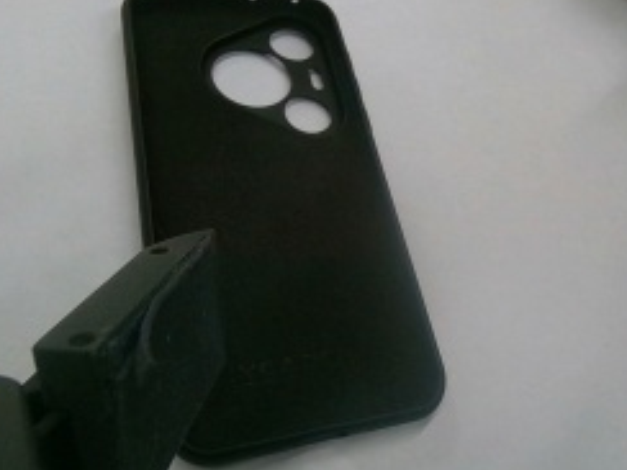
Can you tell whether the cut-out at pixel (x=250, y=78) is broader than 0.4 inches?
Answer: Yes.
Who's farther from the camera here, the cut-out at pixel (x=250, y=78) or the black phone case at pixel (x=330, y=376)?
Answer: The cut-out.
Measure the straight-line distance from the black phone case at pixel (x=330, y=376) to the cut-out at pixel (x=250, y=78).
Answer: 4.6 inches.
